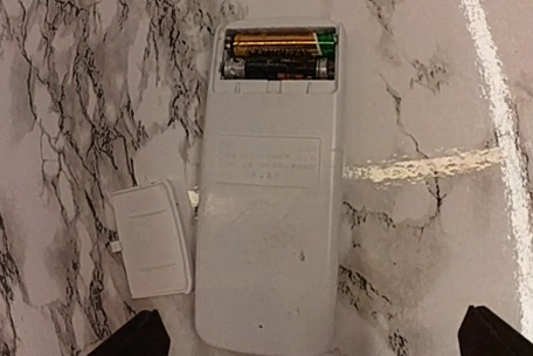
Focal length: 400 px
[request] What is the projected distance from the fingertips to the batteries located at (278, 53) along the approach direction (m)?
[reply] 0.089 meters
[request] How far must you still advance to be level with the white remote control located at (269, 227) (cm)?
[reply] 4.9 centimeters
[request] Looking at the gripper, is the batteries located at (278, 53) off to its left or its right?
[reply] left
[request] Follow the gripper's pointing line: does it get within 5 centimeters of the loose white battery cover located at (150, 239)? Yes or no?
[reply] no
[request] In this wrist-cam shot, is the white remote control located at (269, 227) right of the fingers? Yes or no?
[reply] no
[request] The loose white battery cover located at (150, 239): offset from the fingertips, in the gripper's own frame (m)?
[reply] left: 0.070 meters, down: 0.021 meters, forward: 0.061 meters
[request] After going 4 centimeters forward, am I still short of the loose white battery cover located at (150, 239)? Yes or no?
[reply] yes
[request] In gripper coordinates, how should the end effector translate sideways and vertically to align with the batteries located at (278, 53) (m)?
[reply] left: 0.013 meters, up: 0.052 meters
